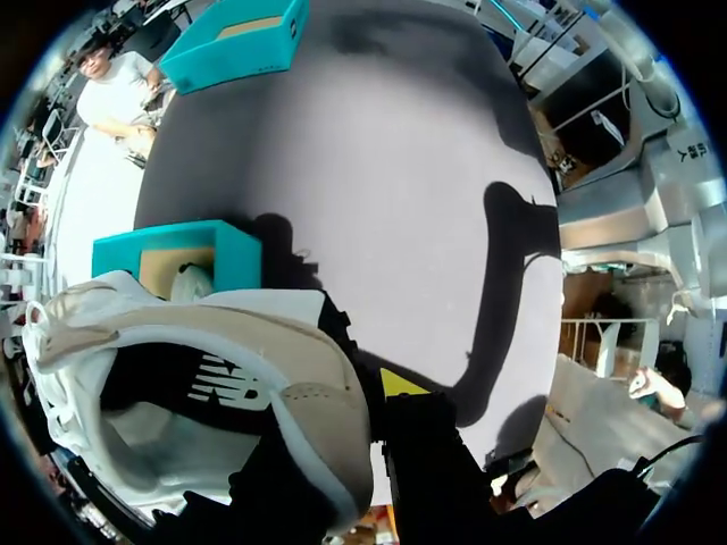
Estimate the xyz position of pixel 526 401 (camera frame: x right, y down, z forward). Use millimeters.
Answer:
(389, 291, 413)

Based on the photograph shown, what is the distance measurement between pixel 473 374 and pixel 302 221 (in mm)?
413

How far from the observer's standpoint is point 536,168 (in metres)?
0.423

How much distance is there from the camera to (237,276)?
0.276 m

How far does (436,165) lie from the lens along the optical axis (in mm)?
397

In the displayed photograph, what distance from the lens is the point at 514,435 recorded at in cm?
41.0

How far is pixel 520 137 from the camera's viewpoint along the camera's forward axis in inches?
16.58

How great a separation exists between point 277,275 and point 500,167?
1.608 feet

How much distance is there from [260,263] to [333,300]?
132 mm

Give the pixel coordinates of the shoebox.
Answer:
(119, 249)

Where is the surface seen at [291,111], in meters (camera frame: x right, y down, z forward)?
(-0.136, -0.324, 0.372)

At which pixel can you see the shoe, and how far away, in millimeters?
(227, 351), 71 millimeters

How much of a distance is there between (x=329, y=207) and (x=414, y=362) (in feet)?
0.971

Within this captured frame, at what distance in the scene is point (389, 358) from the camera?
15.08 inches

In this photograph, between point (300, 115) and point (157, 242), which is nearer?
point (157, 242)

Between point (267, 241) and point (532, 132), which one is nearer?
point (267, 241)

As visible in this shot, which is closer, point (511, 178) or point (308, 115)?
point (308, 115)

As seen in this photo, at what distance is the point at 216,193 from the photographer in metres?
0.358

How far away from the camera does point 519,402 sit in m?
0.411
